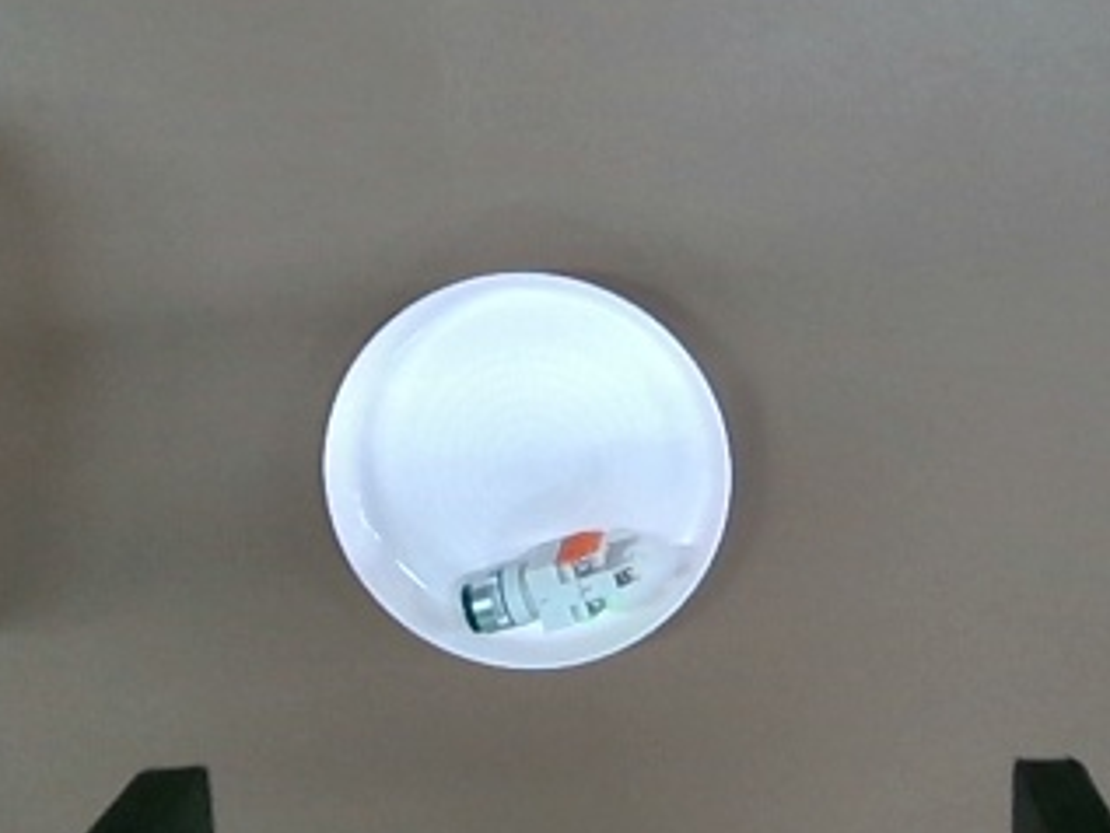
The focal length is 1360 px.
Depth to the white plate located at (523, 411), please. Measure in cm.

The depth is 62.1cm.

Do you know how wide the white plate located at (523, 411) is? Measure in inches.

Something like 7.2in.

